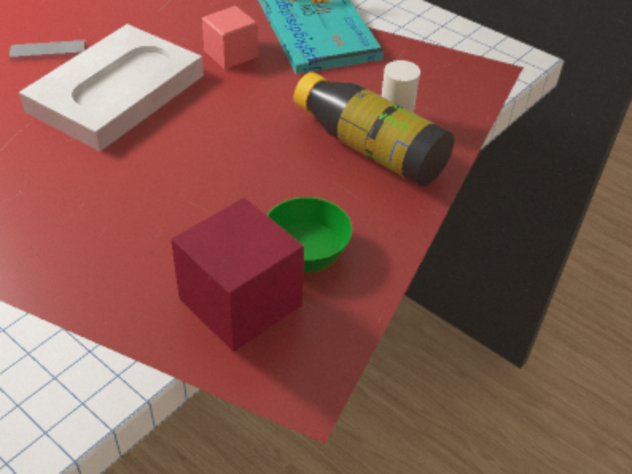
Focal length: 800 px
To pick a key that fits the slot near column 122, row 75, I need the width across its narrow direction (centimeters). 4.1 cm
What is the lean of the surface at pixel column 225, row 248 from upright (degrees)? 90 deg
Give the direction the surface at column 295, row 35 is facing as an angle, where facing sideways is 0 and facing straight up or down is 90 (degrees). 90 deg
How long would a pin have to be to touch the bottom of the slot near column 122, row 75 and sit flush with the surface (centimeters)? 0.6 cm
